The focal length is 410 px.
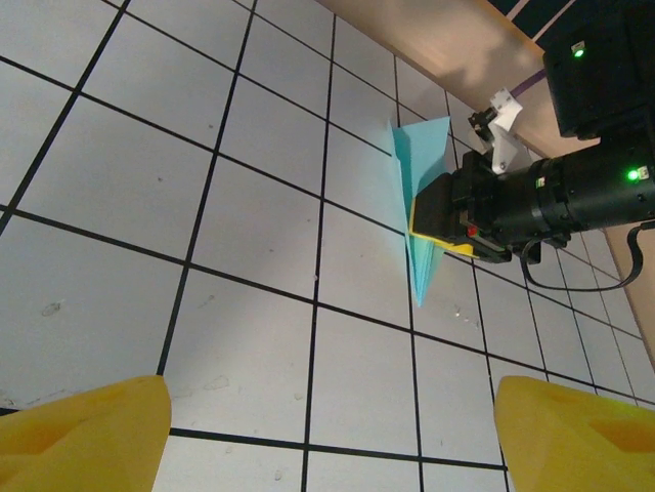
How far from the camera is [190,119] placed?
0.316 meters

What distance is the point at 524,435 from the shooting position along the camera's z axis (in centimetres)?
8.2

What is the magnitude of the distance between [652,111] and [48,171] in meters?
0.360

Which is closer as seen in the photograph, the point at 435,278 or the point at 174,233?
the point at 174,233

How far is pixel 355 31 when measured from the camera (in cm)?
52.6

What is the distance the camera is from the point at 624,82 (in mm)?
238

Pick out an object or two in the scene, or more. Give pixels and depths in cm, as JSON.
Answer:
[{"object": "paper plane", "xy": [420, 174], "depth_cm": 42.6}]

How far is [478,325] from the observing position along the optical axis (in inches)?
16.19

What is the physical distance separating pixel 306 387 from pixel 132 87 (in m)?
0.252

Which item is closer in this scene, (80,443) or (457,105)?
(80,443)

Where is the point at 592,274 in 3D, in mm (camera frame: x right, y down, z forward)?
(416, 40, 626)

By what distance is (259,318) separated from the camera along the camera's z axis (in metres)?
0.278

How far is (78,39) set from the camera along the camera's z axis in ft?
0.952

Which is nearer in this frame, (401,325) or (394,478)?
(394,478)

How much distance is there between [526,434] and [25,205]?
0.863 ft

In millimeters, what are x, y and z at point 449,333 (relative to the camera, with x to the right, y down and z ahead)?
(117, 80, 381)

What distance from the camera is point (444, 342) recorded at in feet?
1.225

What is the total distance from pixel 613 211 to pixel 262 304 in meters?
0.237
